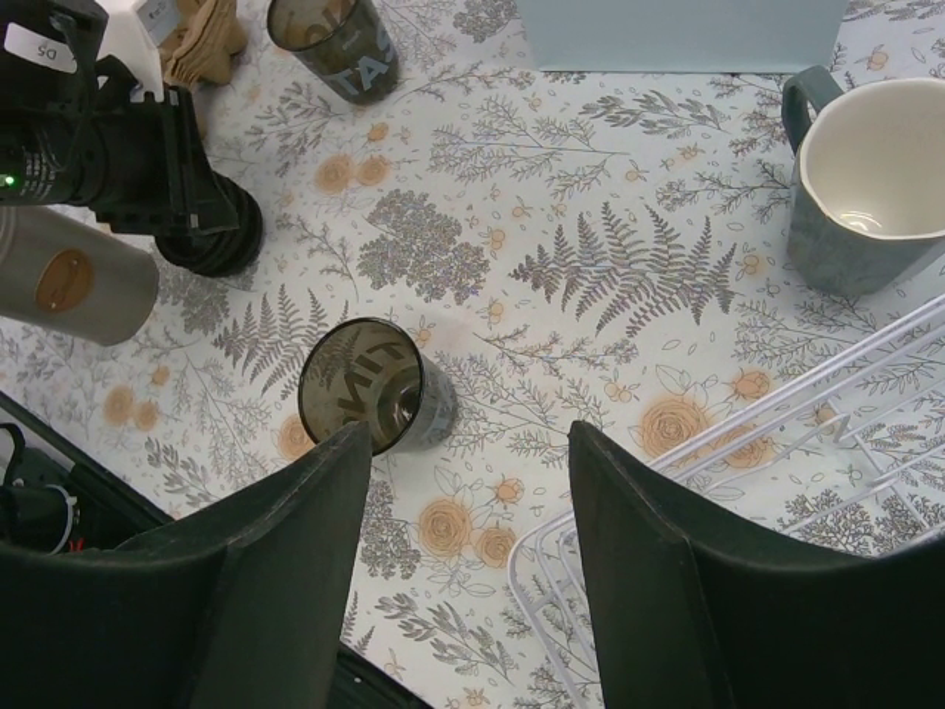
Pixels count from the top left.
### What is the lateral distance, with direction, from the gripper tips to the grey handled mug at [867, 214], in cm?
22.5cm to the right

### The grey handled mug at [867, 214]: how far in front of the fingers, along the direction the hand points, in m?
0.193m

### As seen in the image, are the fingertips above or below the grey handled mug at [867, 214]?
below

